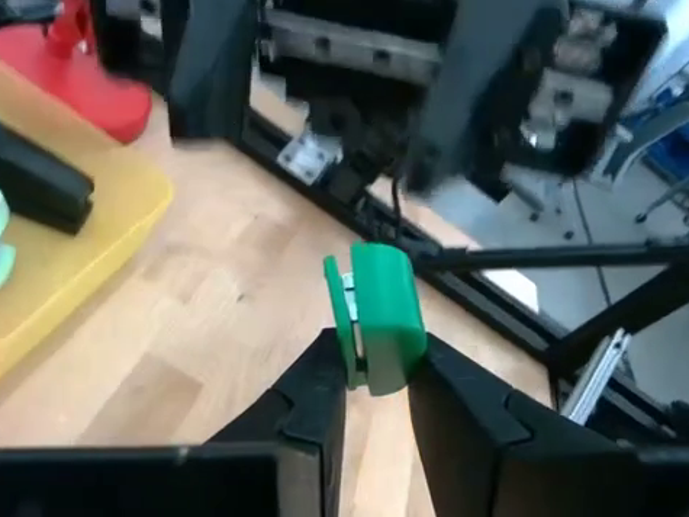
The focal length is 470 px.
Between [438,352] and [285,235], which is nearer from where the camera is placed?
[438,352]

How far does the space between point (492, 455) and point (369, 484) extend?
33.9 centimetres

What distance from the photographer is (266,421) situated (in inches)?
2.54

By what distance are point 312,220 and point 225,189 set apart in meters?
0.106

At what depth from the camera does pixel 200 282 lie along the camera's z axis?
40.1 cm

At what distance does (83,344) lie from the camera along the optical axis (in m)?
0.313

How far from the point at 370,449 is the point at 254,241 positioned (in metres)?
0.224

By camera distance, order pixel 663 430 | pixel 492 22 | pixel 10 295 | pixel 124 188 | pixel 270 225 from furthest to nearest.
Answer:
pixel 663 430 > pixel 270 225 > pixel 124 188 > pixel 10 295 > pixel 492 22

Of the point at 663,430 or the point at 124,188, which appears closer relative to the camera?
the point at 124,188

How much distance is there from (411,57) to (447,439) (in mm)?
127

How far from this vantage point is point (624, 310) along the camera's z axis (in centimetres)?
55.3

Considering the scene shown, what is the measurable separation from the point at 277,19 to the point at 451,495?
147 mm

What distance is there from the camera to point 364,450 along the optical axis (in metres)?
0.383

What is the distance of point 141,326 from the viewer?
13.61 inches

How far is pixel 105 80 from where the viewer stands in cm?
45.8

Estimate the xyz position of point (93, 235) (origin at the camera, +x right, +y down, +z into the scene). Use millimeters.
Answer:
(-202, -18, 371)

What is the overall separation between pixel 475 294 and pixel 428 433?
1.789 feet

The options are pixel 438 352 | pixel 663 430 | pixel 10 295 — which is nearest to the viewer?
pixel 438 352

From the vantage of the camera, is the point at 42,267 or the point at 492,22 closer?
the point at 492,22

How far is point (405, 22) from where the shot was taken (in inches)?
6.05

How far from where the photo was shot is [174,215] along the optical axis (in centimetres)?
43.4

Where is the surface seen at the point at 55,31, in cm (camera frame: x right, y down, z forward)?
(-26.4, -20.8, 41.9)

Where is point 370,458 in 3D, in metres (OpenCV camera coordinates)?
(0.021, 0.163, 0.382)
